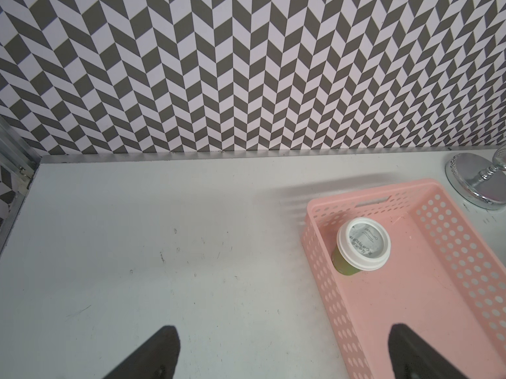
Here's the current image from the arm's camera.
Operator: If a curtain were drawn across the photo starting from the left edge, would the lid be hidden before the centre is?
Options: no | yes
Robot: no
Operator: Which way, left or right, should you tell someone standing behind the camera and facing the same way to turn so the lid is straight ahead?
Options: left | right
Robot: right
